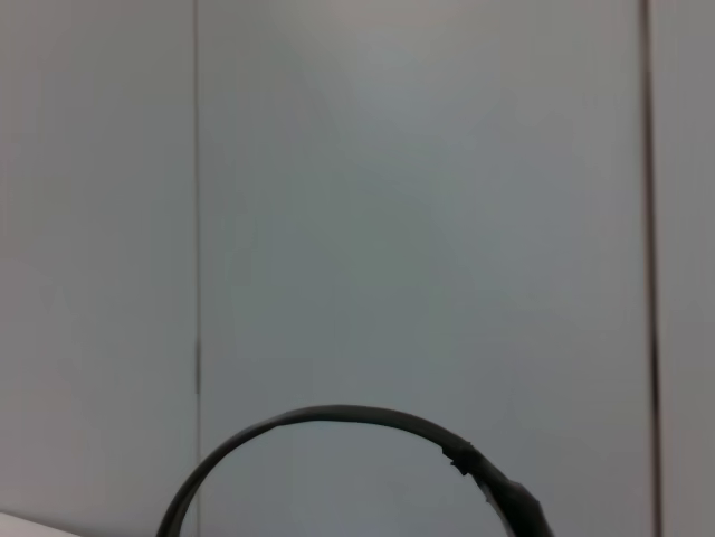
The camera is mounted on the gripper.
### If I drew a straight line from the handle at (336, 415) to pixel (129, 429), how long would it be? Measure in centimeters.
Roughly 24.7 cm in a straight line.

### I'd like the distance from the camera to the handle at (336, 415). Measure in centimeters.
It's about 53.3 cm away.

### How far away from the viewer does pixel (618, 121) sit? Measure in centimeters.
Depth: 41.9 cm.

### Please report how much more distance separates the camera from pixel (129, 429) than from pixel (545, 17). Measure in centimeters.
21.7 cm.

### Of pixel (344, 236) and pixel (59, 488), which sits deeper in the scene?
Farther: pixel (59, 488)

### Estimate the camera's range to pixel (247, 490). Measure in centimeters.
Maybe 58.6 cm.

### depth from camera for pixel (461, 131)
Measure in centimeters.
The depth is 47.7 cm.

